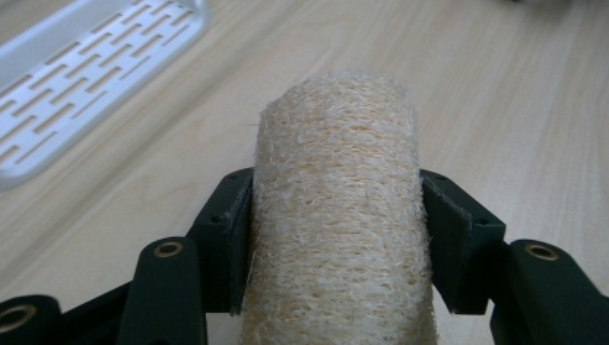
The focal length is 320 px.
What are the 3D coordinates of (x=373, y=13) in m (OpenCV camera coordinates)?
(0.044, -0.102, 0.204)

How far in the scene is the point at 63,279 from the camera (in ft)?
0.422

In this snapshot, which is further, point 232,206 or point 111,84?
point 111,84

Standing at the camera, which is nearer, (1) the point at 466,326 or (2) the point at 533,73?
(1) the point at 466,326

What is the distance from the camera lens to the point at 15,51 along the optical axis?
6.65 inches

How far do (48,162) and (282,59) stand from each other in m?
0.131

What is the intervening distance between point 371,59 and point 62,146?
17.0cm

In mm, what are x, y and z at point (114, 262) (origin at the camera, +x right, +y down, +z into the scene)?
(-80, 38, 132)

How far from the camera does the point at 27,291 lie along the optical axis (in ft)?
0.416

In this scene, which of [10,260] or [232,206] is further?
[10,260]

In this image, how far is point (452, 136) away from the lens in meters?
0.161

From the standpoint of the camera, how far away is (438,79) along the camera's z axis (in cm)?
17.9

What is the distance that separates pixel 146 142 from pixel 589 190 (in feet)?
0.704

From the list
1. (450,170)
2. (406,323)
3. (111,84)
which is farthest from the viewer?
(111,84)

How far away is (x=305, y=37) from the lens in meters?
0.193

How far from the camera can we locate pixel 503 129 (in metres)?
0.164

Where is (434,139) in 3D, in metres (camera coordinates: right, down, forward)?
(0.066, -0.017, 0.160)

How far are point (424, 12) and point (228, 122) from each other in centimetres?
14.7

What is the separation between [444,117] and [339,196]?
0.425 feet

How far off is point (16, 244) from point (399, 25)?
230 millimetres

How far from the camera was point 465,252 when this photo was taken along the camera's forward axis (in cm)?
6.7

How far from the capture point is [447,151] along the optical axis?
15.7 centimetres

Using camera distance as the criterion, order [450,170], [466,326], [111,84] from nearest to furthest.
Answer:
[466,326] → [450,170] → [111,84]
